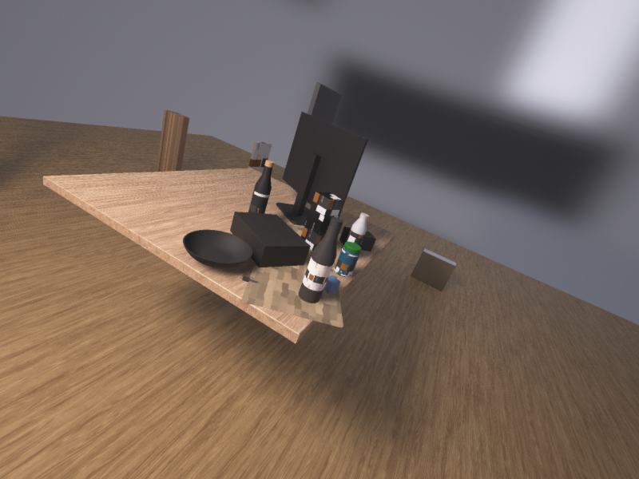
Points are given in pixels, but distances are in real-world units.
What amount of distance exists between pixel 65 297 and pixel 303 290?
1484 mm

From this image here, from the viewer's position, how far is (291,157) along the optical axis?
1.530 meters

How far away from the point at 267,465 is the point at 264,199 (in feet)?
3.294

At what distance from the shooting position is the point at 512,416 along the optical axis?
1.890 m

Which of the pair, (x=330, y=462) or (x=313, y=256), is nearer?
(x=313, y=256)

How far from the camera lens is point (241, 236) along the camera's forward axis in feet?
3.254

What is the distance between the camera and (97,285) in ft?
5.768

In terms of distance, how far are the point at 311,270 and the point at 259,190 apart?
18.34 inches

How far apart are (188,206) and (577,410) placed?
2.745m

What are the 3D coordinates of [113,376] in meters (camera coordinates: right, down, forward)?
(-0.860, 0.570, 1.321)

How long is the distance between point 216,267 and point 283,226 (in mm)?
311

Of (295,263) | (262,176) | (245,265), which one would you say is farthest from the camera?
(262,176)

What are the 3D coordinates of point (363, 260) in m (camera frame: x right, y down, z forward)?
(0.164, 0.080, 1.198)

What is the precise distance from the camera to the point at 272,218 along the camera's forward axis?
3.569 ft

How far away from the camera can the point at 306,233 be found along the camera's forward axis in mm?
1134

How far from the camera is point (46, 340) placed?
1369mm

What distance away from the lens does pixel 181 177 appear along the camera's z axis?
4.511ft

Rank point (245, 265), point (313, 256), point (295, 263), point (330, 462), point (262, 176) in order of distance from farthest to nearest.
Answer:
1. point (330, 462)
2. point (262, 176)
3. point (295, 263)
4. point (245, 265)
5. point (313, 256)

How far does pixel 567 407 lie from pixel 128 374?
8.757 ft

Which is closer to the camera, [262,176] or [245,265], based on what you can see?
[245,265]

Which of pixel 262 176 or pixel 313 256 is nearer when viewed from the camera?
pixel 313 256

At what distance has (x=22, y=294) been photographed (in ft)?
5.054

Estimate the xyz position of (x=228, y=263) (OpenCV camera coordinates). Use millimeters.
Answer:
(-229, 61, 793)
